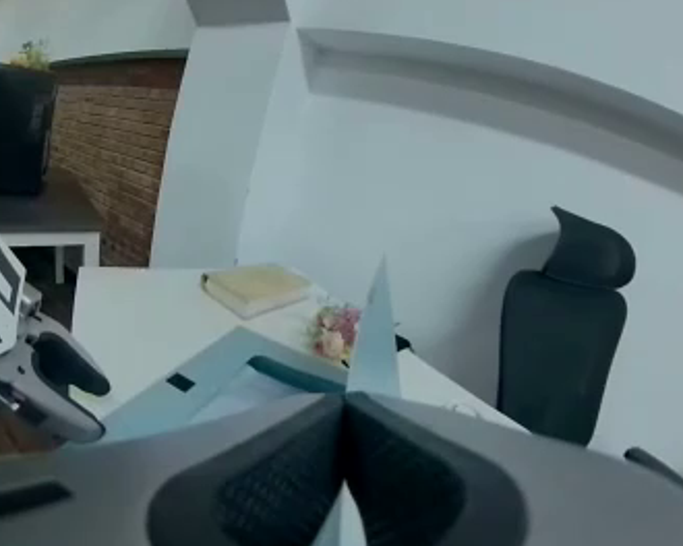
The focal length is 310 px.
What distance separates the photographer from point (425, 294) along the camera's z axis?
3.138 ft

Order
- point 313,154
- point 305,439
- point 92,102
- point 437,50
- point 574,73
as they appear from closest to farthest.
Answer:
point 305,439, point 574,73, point 437,50, point 313,154, point 92,102

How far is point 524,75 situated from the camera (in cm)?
65.7

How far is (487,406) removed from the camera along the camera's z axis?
1.778ft

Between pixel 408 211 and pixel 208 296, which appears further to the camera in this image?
pixel 408 211

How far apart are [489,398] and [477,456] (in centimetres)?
106.0

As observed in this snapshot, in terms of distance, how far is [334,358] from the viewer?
543 mm

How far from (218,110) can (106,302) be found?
2.206 feet

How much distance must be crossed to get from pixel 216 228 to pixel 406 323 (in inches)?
27.04

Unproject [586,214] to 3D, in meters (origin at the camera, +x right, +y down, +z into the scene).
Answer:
(0.690, -0.150, 0.727)

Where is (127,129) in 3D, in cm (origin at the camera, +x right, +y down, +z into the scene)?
(-111.7, -71.8, 131.4)

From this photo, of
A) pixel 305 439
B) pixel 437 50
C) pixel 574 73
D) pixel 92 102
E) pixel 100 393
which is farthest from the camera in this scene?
pixel 92 102

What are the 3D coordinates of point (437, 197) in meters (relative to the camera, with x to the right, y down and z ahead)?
(0.286, -0.221, 0.876)

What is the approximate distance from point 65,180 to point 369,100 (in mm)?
1563

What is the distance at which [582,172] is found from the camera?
705 mm

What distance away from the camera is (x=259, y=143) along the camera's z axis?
0.834m

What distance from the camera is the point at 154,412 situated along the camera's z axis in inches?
11.21

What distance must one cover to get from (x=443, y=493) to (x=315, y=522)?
5.4 centimetres

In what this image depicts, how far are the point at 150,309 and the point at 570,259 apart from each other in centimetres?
89.0

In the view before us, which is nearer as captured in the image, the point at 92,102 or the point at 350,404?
the point at 350,404

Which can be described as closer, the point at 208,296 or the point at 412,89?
the point at 208,296

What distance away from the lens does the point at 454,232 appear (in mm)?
882

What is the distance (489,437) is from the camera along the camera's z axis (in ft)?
0.245
